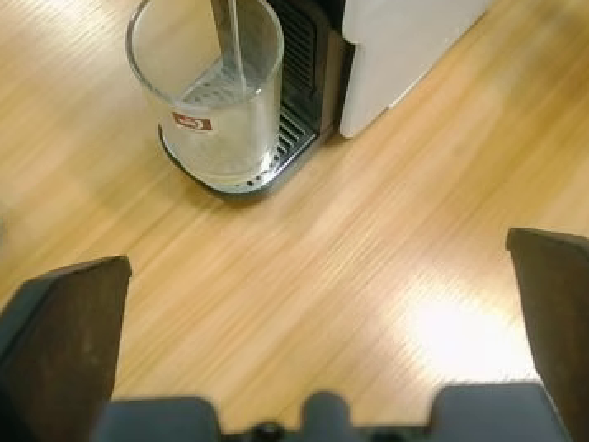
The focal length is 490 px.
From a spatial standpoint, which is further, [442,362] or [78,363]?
[442,362]

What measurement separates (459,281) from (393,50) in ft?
0.478

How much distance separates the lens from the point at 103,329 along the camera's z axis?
0.353ft

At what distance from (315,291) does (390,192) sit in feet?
0.285

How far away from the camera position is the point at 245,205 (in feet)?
1.074

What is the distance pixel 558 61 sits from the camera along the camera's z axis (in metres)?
0.385

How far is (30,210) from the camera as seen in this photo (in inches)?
12.51

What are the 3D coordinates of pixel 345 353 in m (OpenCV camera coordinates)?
(0.032, 0.082, 0.293)

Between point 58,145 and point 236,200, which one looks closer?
point 236,200

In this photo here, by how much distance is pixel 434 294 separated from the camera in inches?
12.22

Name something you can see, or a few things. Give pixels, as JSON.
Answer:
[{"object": "small clear glass", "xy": [212, 89]}]

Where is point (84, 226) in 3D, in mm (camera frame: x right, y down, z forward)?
(-131, 4, 315)

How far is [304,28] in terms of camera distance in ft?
0.815

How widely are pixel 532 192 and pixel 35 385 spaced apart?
33.8 centimetres

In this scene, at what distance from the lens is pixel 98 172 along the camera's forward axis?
330mm

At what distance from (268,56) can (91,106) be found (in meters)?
0.148

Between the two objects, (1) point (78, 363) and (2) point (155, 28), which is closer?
(1) point (78, 363)

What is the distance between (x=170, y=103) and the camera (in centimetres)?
22.7
